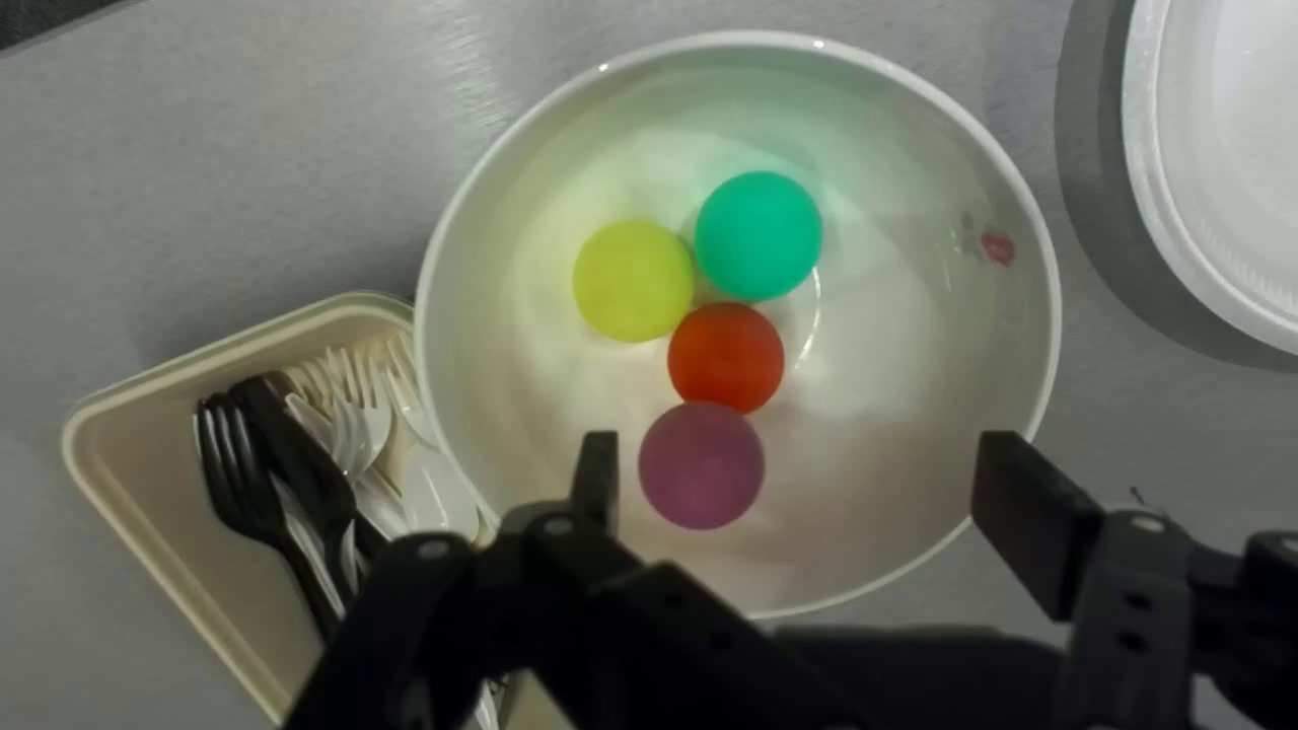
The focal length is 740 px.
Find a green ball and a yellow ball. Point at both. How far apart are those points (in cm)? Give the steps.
Green ball: pixel (758, 234), depth ≈ 22.8 cm
Yellow ball: pixel (635, 281), depth ≈ 24.0 cm
Offset across the image ≈ 4.0 cm
Depth offset = 24.0 - 22.8 = 1.2 cm
Distance = √(offset across the image² + depth offset²) = √(4.0² + 1.2²) = 4.2 cm
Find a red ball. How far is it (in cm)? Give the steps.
Pixel: (726, 357)
Edge pixels: (670, 342), (784, 368)
Apparent size = √((784 - 670)² + (368 - 342)²) = 117 px
True size ≈ 3.9 cm
Distance = focal length × true size / apparent size = 740 × 3.9 / 117 = 24.7 cm
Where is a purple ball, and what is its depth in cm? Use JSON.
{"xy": [701, 466], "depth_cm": 22.2}
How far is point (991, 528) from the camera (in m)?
0.15
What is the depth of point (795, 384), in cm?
27.5
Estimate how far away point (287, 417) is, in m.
0.29
